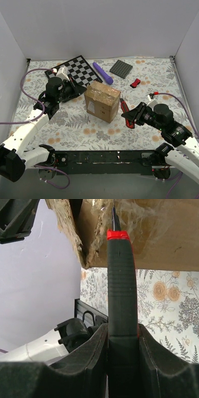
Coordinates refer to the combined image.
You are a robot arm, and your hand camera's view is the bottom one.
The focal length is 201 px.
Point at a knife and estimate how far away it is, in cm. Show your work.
Location: (121, 274)
Opposite edges: (108, 315), (137, 314)
Size in the image = sqrt((137 - 108)**2 + (315 - 314)**2) = 29 px
Actual size ~ 1.6 cm
Distance from the camera = focal length * actual size / size in the image = 201 * 1.6 / 29 = 11.1 cm
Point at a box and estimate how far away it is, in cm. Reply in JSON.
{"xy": [191, 224], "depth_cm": 18.9}
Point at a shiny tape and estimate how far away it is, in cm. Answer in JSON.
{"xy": [130, 209], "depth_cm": 15.2}
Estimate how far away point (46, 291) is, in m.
0.77
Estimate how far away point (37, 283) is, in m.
0.75
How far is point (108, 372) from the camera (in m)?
0.10
